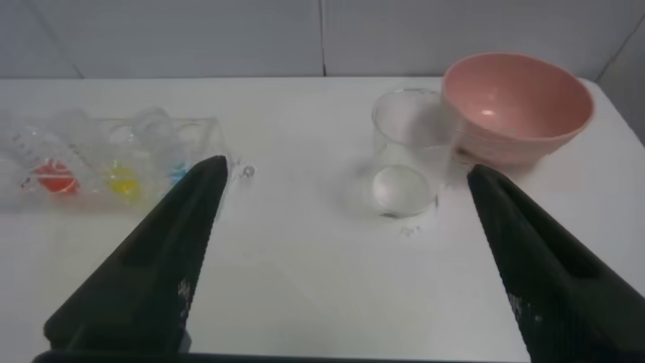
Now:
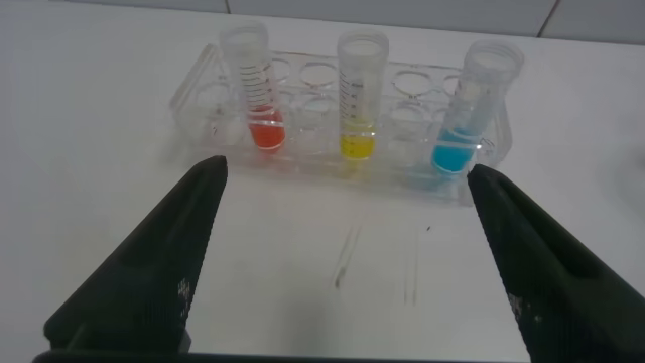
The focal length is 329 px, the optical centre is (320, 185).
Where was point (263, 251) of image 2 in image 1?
[49, 271]
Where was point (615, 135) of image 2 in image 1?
[347, 152]
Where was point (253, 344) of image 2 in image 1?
[18, 342]
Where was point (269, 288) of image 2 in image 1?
[45, 299]
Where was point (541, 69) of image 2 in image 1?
[315, 102]
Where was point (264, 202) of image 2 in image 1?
[63, 233]
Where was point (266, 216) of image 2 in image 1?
[61, 244]
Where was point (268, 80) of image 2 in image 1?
[25, 145]
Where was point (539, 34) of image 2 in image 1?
[323, 73]
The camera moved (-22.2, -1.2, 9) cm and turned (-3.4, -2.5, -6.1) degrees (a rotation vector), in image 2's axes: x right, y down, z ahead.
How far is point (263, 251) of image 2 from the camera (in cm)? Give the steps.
Match in image 1: (49, 271)
Lens distortion: small
Without the rotation = (49, 271) rotated by (3.4, 2.5, 6.1) degrees = (69, 221)
Shift in x = 69 - 263 = -194 px
Pixels from centre = 69 - 320 = -251 px
Depth = (focal length · move right - pixels from centre · move ahead) / shift = (329 · (-22.2) - (-251) · 9) / (-194) = (-7303.8 - (-2259)) / (-194) = -5044.8 / (-194) = 26.0 cm
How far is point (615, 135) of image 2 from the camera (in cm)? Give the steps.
Match in image 1: (347, 152)
Lens distortion: small
Without the rotation = (347, 152) rotated by (3.4, 2.5, 6.1) degrees = (366, 136)
Shift in x = 366 - 615 = -249 px
Pixels from centre = 366 - 320 = 46 px
Depth = (focal length · move right - pixels from centre · move ahead) / shift = (329 · (-22.2) - 46 · 9) / (-249) = (-7303.8 - 414) / (-249) = -7717.8 / (-249) = 31.0 cm
